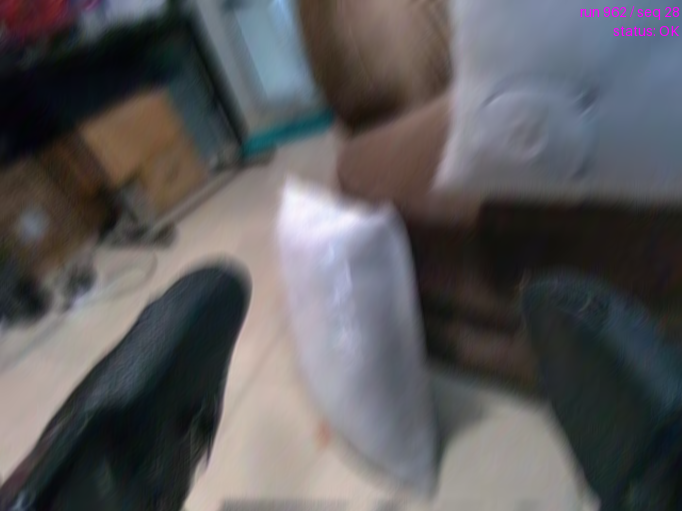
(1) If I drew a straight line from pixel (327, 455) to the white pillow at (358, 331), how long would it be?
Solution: 29.2 centimeters
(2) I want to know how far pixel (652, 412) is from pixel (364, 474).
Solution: 65.0 centimeters
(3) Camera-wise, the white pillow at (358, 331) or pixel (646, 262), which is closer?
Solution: Pixel (646, 262)
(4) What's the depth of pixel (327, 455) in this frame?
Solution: 68.3 centimeters
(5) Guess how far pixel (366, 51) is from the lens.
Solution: 66.2 centimeters
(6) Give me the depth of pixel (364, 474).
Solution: 63.9 centimeters
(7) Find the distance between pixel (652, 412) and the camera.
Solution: 6.1 centimeters
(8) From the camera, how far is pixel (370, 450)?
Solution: 58.4 centimeters
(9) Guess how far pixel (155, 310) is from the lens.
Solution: 7.4 centimeters
